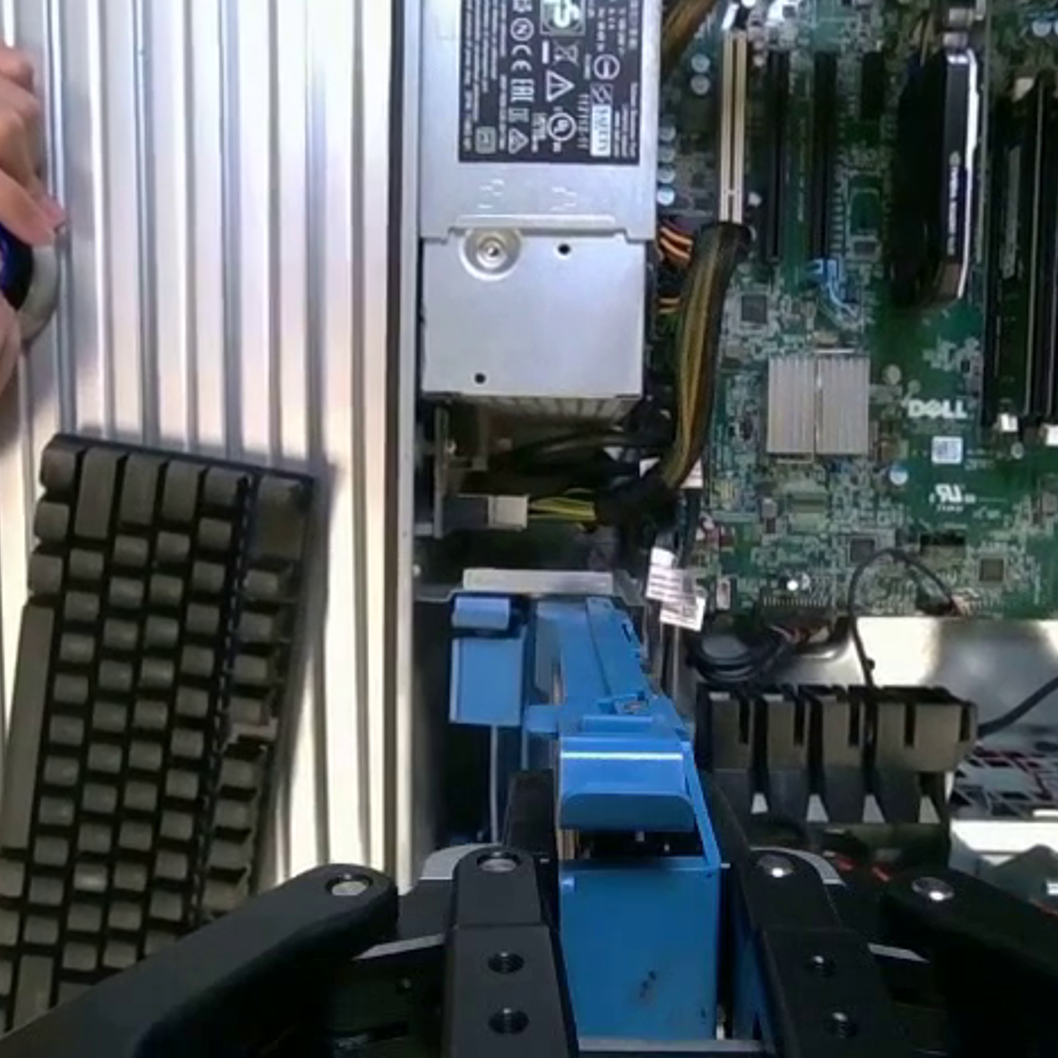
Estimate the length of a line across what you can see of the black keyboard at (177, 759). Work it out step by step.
Actual size ≈ 12.2 cm
Endpoints: (9, 738), (269, 771)
Apparent size = √((269 − 9)² + (771 − 738)²) = 262 px
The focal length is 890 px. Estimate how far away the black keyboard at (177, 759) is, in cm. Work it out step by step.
Depth = focal length × actual size / apparent size = 890 × 12.2 / 262 = 41.4 cm
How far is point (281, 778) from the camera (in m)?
0.430
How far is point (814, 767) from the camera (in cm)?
33.2
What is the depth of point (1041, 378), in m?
0.382
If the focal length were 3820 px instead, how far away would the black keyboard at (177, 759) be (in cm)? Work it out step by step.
Depth = focal length × actual size / apparent size = 3820 × 12.2 / 262 = 177.9 cm
